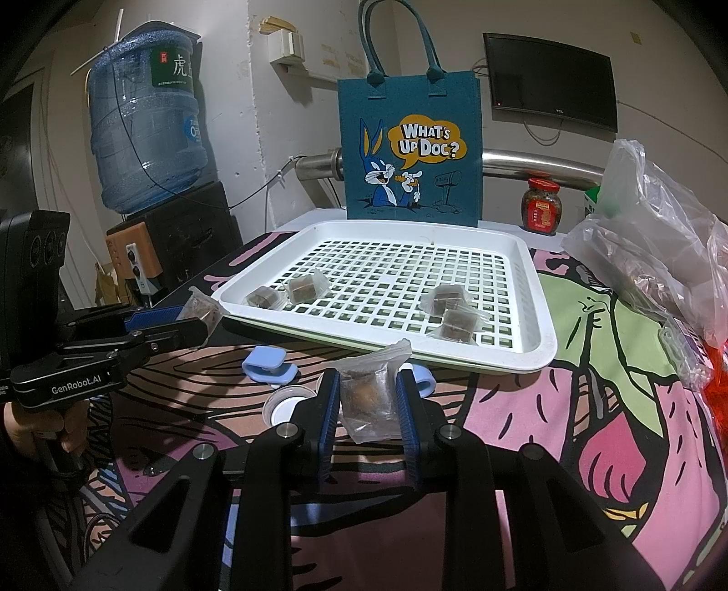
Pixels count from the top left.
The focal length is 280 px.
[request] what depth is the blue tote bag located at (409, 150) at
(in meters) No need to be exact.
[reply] 0.44
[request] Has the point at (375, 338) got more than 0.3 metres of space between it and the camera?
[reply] nope
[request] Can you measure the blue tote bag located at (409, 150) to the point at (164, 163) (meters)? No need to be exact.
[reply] 0.46
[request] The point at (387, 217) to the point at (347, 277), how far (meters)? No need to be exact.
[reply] 0.24
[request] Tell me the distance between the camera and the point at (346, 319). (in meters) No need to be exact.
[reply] 0.25
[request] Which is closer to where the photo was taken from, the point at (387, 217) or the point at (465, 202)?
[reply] point at (465, 202)
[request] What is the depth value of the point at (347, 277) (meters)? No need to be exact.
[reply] 0.32
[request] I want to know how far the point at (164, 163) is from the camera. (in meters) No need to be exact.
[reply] 0.37
